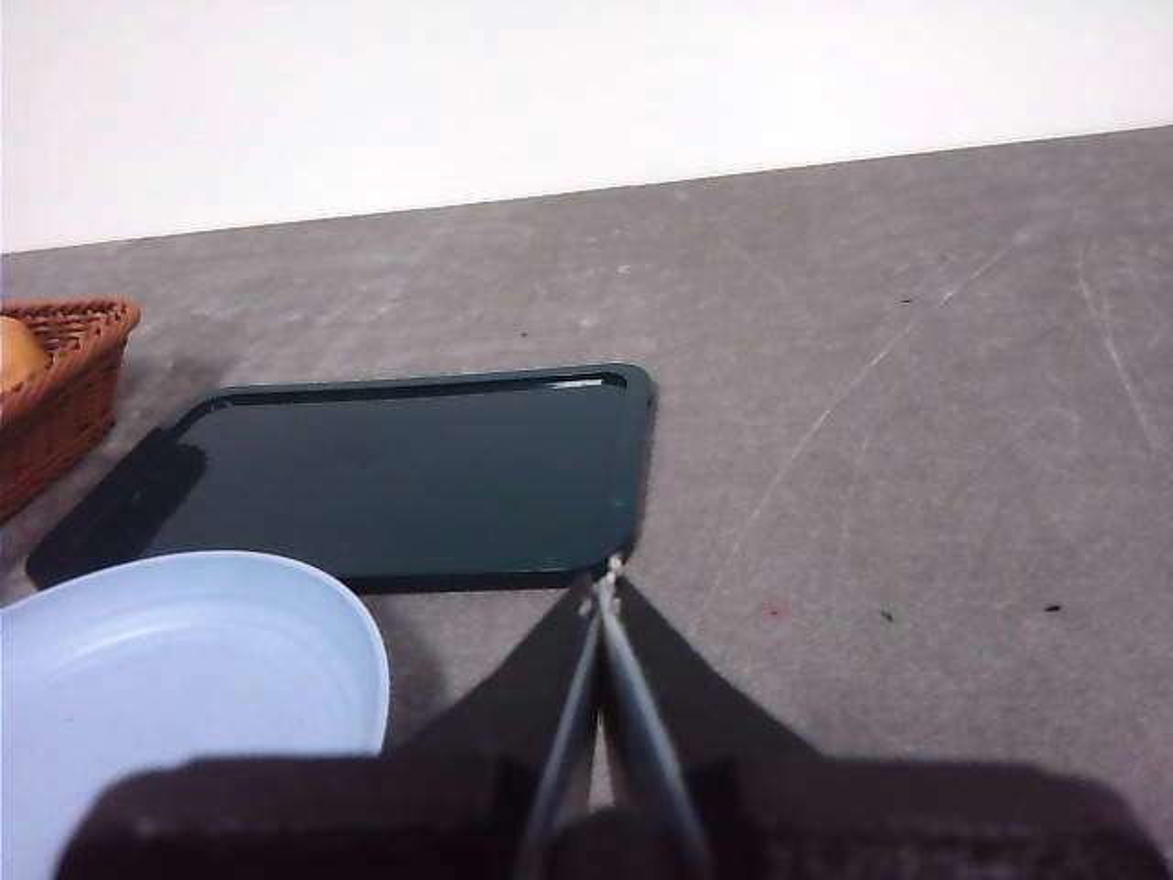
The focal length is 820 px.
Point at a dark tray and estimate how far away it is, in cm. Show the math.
Location: (394, 477)
Edge pixels: (77, 504), (648, 472)
Span in pixels = √((648 − 77)² + (504 − 472)²) = 572 px
Real span ≈ 27.5 cm
Distance = focal length × real span ÷ span in pixels = 820 × 27.5 ÷ 572 = 39.4 cm
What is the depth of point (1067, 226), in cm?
52.9
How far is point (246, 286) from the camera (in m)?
0.653
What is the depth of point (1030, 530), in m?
0.305
